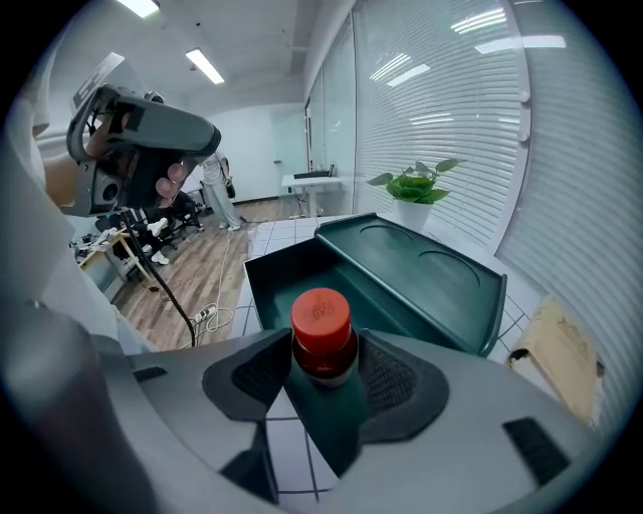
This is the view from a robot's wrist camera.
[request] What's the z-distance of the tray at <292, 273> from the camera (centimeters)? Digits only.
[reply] 24.0
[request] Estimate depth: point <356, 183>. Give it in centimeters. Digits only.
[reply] 120.1
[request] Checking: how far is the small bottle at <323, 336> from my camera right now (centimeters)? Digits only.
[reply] 7.9
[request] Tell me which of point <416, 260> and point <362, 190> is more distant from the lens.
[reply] point <362, 190>
